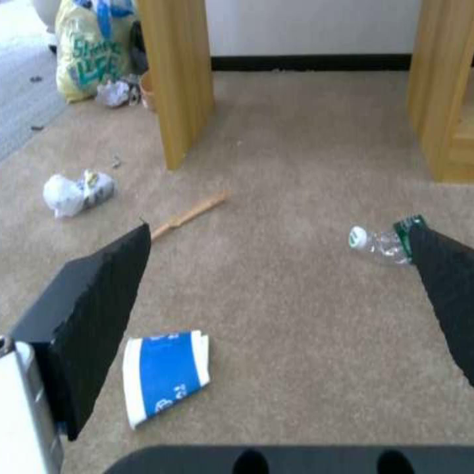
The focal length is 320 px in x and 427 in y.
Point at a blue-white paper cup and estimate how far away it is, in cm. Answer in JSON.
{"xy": [166, 375], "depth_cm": 45.7}
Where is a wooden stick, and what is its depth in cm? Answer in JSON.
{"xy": [193, 214], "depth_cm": 71.9}
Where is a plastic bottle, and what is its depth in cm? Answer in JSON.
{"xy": [376, 242], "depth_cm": 61.3}
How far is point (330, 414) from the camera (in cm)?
43.0
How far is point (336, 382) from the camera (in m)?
0.457
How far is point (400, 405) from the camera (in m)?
0.430
